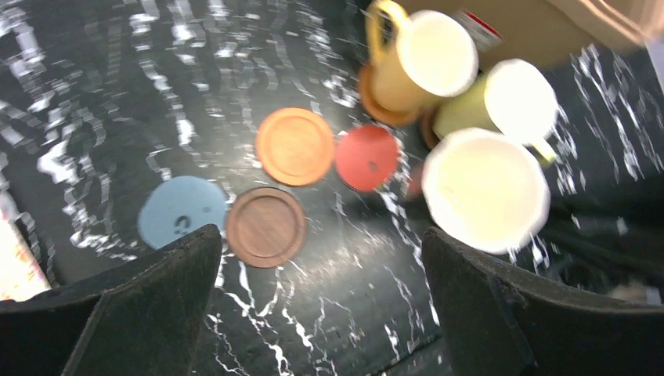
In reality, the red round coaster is 8.9 cm wide.
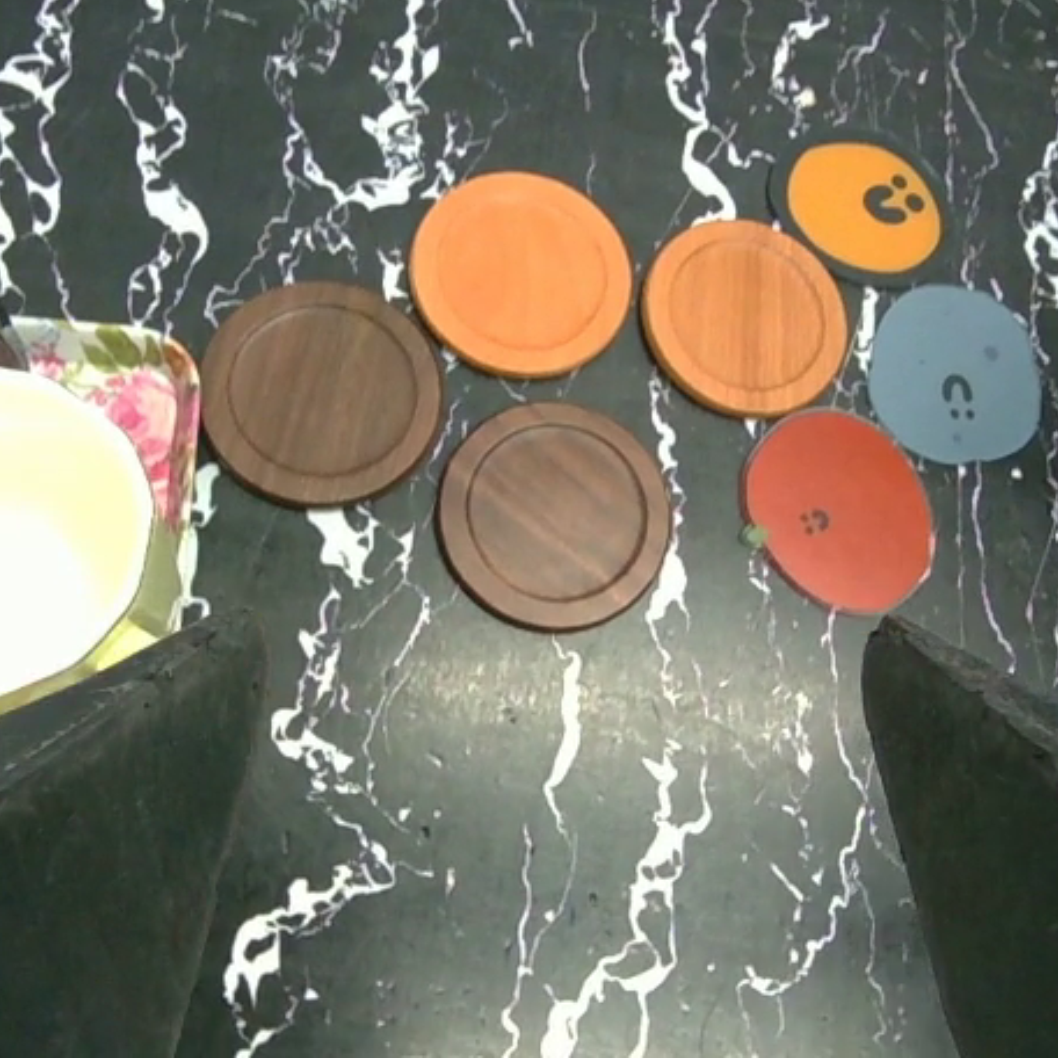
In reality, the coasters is 8.9 cm wide.
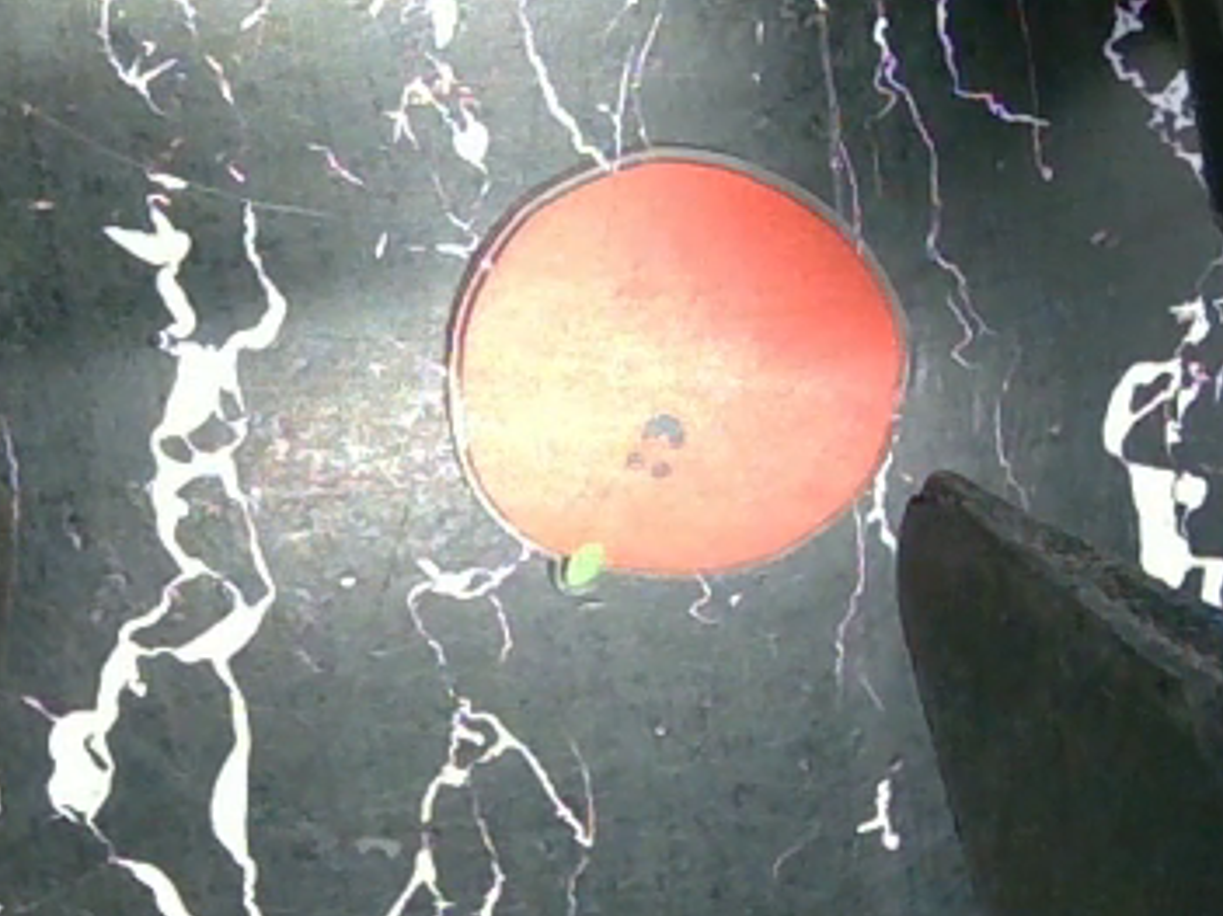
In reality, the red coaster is 8.9 cm wide.
